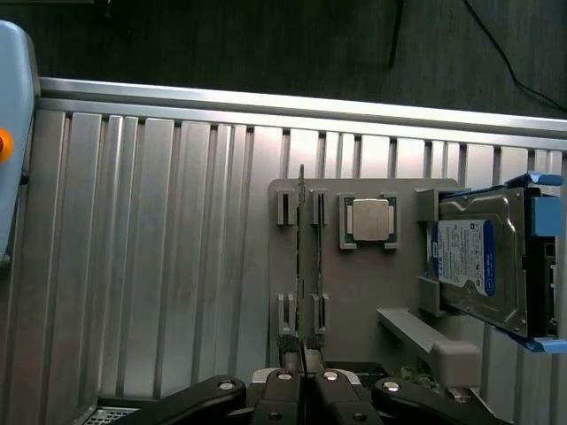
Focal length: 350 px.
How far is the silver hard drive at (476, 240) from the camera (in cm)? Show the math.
Actual span ≈ 10.1 cm
Edge pixels: (475, 193), (478, 317)
Apparent span = √((478 - 475)² + (317 - 193)²) = 124 px
Distance = focal length × actual span / apparent span = 350 × 10.1 / 124 = 28.5 cm
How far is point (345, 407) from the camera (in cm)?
8.9
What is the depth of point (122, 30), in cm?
121.4
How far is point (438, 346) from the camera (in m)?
0.24
